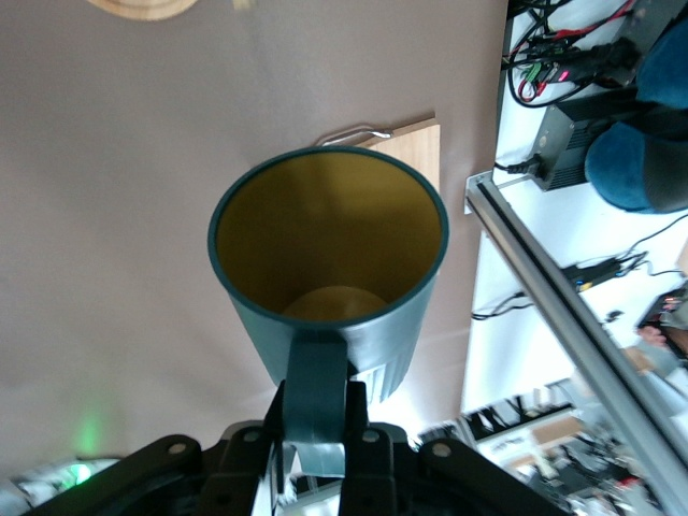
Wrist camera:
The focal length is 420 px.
What is the distance between the cup at (328, 231) and pixel (531, 262), measured point to point? (in cm)
42.3 cm.

What's the spatial distance between pixel (488, 185) and pixel (634, 392)? (in cm)
33.6 cm.

